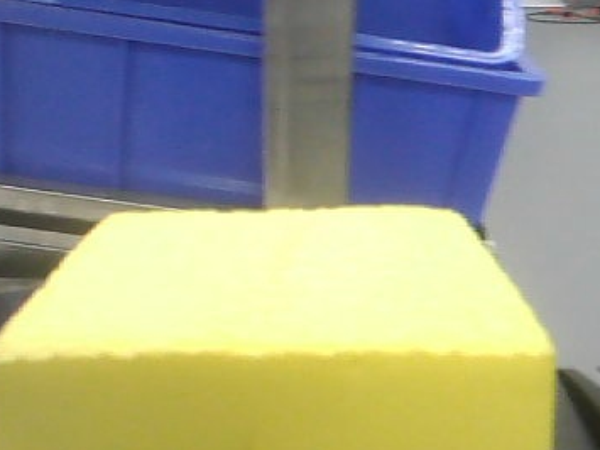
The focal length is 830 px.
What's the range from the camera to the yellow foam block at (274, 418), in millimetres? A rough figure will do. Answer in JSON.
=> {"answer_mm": 76}
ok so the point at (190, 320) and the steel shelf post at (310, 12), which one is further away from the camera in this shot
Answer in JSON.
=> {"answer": "steel shelf post at (310, 12)"}
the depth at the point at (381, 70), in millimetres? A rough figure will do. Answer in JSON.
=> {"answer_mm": 648}
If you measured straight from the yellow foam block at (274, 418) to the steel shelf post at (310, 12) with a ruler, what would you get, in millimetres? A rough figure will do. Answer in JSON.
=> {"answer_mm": 514}
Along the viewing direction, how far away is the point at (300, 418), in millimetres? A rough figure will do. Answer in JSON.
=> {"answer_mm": 76}
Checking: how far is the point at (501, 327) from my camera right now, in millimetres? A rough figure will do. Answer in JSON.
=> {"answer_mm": 79}
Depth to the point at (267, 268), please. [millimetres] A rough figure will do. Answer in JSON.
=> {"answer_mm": 91}
